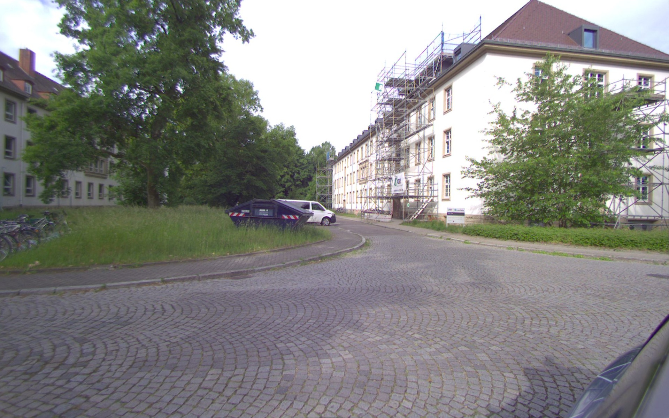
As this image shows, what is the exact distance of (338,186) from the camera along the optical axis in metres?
79.3

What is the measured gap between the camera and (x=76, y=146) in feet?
78.8

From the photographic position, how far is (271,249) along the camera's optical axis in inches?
445

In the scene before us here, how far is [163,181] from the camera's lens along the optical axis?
88.0ft

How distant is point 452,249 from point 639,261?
5754 mm

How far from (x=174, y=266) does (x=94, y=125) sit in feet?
79.2

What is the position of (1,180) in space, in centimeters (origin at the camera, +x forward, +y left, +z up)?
(3306, 3135, 225)

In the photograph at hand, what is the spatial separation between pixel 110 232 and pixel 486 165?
18.2 m

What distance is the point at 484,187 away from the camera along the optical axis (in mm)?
23128

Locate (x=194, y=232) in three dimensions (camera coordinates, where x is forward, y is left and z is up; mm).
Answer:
(11894, 4660, -897)

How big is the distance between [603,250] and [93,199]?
57630 mm

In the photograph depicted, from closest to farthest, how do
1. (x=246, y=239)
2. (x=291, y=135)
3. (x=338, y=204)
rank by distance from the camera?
1. (x=246, y=239)
2. (x=291, y=135)
3. (x=338, y=204)

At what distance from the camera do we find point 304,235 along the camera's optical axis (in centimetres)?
1380

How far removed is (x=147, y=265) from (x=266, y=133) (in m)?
44.6

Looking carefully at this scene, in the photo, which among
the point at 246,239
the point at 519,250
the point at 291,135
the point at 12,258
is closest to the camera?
the point at 12,258

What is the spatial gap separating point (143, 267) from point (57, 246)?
2.30 meters

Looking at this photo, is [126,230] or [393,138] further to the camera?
[393,138]

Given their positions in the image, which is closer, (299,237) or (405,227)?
(299,237)

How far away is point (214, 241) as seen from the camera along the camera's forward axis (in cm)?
1089

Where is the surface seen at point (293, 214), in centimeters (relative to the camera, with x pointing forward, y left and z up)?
(1411, 147, -38)

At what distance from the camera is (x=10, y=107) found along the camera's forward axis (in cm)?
3473

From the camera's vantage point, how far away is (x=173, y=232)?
1113 centimetres

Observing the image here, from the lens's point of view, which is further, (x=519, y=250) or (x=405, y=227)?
(x=405, y=227)
